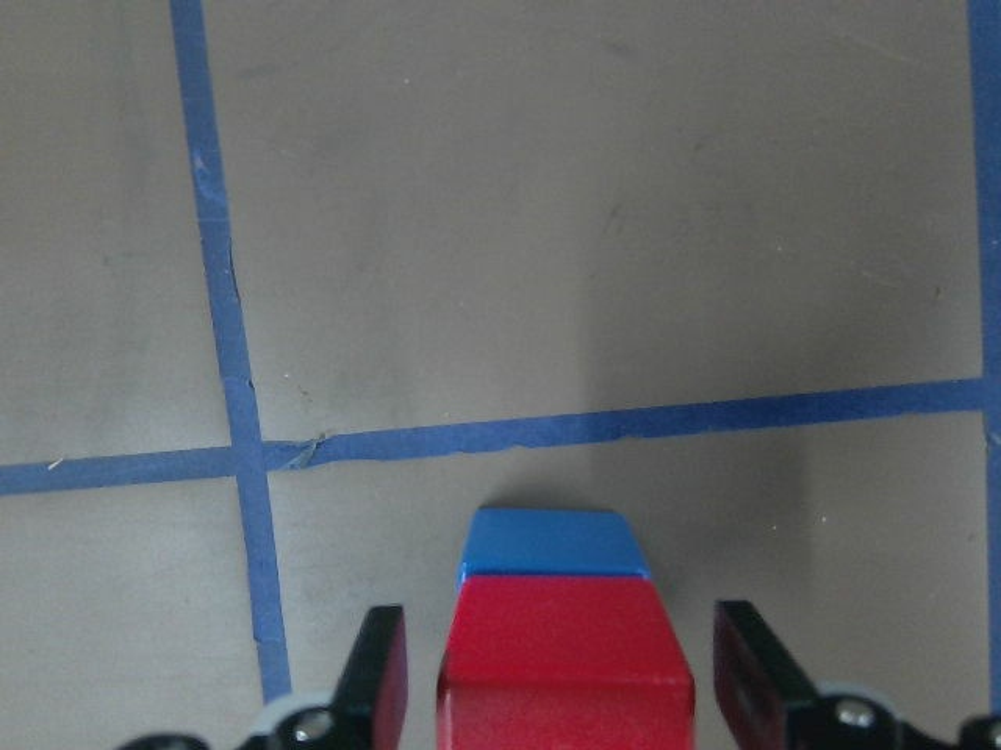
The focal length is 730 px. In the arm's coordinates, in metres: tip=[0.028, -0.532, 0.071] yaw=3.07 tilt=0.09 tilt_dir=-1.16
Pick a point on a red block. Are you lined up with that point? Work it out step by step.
Red block: pixel (560, 663)
Going straight down, the gripper lands at: (557, 636)
Error right in the picture ≈ 0.001 m
Error up in the picture ≈ 0.001 m
Picture right, in the arm's axes = (cos(yaw), sin(yaw)) = (cos(3.07), sin(3.07)) = (-0.997, 0.072)
Picture up, in the arm's axes = (-sin(yaw), cos(yaw)) = (-0.072, -0.997)
Move = error right × picture right + error up × picture up = 0.001 × (-0.997, 0.072) + 0.001 × (-0.072, -0.997) = (-0.001, -0.001) m
Target = tip + move = (0.028, -0.532) + (-0.001, -0.001) = (0.027, -0.533) m
Length of the move = √((-0.001)² + (-0.001)²) = 0.001 m
Lined up (within 0.02 m)? 0.001 < 0.02, so yes
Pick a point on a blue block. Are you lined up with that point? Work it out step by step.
Blue block: pixel (512, 539)
Going straight down, the gripper lands at: (557, 636)
Error right in the picture ≈ -0.011 m
Error up in the picture ≈ 0.009 m
Picture right, in the arm's axes = (cos(yaw), sin(yaw)) = (cos(3.07), sin(3.07)) = (-0.997, 0.072)
Picture up, in the arm's axes = (-sin(yaw), cos(yaw)) = (-0.072, -0.997)
Move = error right × picture right + error up × picture up = -0.011 × (-0.997, 0.072) + 0.009 × (-0.072, -0.997) = (0.010, -0.010) m
Target = tip + move = (0.028, -0.532) + (0.010, -0.010) = (0.038, -0.542) m
Length of the move = √(0.010² + (-0.010)²) = 0.014 m
Lined up (within 0.02 m)? 0.014 < 0.02, so yes
